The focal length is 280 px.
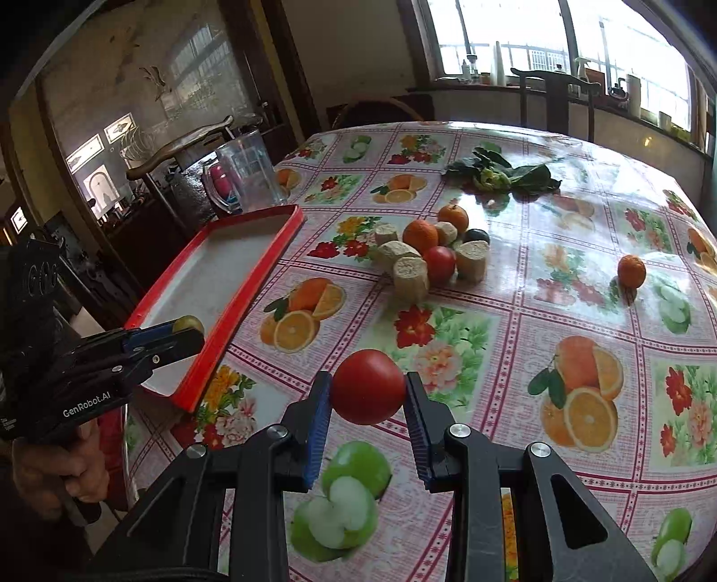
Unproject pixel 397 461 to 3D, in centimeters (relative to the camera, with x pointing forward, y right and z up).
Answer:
(14.9, 2.0, -9.4)

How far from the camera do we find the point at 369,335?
0.721 feet

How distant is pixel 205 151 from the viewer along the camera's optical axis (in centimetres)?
71.1

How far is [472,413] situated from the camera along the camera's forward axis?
0.16 metres

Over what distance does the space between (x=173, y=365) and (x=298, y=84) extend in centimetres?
189.5

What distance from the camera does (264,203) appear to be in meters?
0.42

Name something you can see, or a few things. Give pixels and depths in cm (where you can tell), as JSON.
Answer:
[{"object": "smooth round red tomato", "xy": [368, 386], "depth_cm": 10.1}, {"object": "lone small orange", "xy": [632, 269]}, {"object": "flower-and-fruit-printed oilcloth desk", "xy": [515, 313], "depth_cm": 20.0}]

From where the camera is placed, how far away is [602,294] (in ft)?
0.61

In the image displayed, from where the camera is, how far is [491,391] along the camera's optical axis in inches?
6.47

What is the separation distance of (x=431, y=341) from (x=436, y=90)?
166.3 centimetres

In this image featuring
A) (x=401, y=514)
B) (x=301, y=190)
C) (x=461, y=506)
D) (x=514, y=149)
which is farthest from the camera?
(x=301, y=190)

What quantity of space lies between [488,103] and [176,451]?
5.708ft

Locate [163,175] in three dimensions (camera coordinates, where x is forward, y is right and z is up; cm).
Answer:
(103.1, -106.2, 69.9)

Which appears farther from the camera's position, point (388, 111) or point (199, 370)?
point (388, 111)

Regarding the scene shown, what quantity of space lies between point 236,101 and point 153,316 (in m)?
1.60

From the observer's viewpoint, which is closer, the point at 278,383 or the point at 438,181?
the point at 278,383

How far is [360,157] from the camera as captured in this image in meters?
0.46

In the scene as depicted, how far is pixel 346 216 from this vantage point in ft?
1.19
